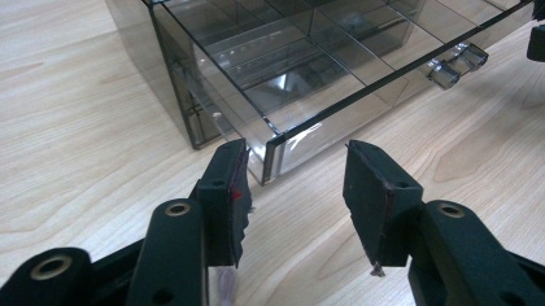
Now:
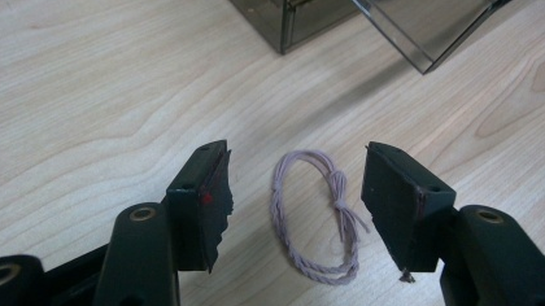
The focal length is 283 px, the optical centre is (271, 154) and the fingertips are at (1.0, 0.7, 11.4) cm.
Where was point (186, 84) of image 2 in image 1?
[101, 178]
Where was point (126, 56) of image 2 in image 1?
[53, 151]
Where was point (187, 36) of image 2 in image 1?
[115, 133]
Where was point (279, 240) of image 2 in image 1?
out of view
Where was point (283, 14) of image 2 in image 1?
[185, 118]
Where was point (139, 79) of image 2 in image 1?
[58, 173]
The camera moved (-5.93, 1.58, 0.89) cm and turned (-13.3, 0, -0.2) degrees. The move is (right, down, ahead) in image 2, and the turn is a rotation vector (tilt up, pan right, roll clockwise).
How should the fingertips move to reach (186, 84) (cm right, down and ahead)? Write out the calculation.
Same point in image 1: (101, 178)
Lens distortion: small
Without the rotation = (101, 178) rotated by (13.3, 0, 0.2) degrees = (100, 111)
Disparity in x = 100 - 186 = -86 px
Pixels from centre = 100 - 271 = -171 px
Depth = (focal length * move right - pixels from centre * move ahead) / disparity = (283 * (-5.93) - (-171) * 0.89) / (-86) = (-1678.19 - (-152.19)) / (-86) = -1526 / (-86) = 17.7 cm
Right of the camera = (x - centre x) * depth / focal length = (186 - 271) * 17.7 / 283 = -5.3 cm
Down from the camera = (y - centre y) * depth / focal length = (84 - 154) * 17.7 / 283 = -4.4 cm
From the fingertips = (right, down, depth) - fingertips = (-5.3, -4.4, 17.7) - (1.0, 0.7, 11.4) = (-6.3, -5.1, 6.3) cm
Between the fingers? no
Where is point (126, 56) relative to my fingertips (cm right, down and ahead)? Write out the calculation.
Same point in image 1: (53, 151)
Lens distortion: small
Without the rotation = (53, 151) rotated by (13.3, 0, 0.2) degrees = (46, 83)
Disparity in x = 46 - 126 = -80 px
Pixels from centre = 46 - 271 = -225 px
Depth = (focal length * move right - pixels from centre * move ahead) / disparity = (283 * (-5.93) - (-225) * 0.89) / (-80) = (-1678.19 - (-200.25)) / (-80) = -1477.94 / (-80) = 18.5 cm
Right of the camera ~ -9.6 cm
Down from the camera ~ -6.5 cm
From the fingertips = (right, down, depth) - fingertips = (-9.6, -6.5, 18.5) - (1.0, 0.7, 11.4) = (-10.6, -7.2, 7.1) cm
Between the fingers? no
